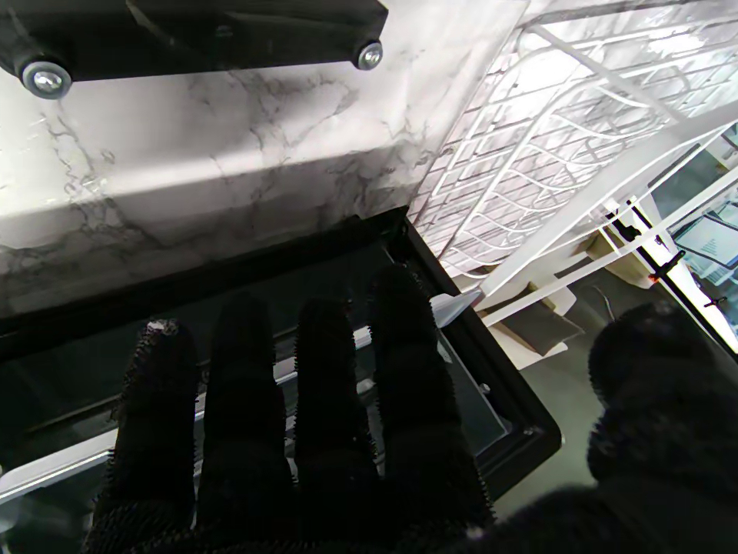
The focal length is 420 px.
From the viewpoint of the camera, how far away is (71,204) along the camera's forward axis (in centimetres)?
16.9

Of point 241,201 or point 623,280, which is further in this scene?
point 623,280

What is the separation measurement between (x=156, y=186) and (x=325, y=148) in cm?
9.0

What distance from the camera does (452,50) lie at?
0.221 metres

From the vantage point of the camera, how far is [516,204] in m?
0.486

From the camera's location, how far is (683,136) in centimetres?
19.4

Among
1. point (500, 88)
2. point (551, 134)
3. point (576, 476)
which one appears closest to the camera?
point (500, 88)

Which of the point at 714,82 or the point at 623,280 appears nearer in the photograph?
the point at 714,82

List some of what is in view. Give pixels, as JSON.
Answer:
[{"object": "metal tray", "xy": [85, 462]}]

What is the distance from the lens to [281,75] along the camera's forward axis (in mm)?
175

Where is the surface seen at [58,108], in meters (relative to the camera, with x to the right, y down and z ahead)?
(-0.106, -0.058, 0.135)

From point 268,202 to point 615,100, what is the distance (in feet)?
1.080

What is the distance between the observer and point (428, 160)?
29.9 centimetres

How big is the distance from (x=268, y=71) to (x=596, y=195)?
0.523ft

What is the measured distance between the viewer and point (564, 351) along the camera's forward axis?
933mm

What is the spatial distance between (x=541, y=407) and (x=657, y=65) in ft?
1.057

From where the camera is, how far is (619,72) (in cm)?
34.8

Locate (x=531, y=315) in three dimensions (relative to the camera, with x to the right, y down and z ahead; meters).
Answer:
(0.356, 0.085, 0.959)
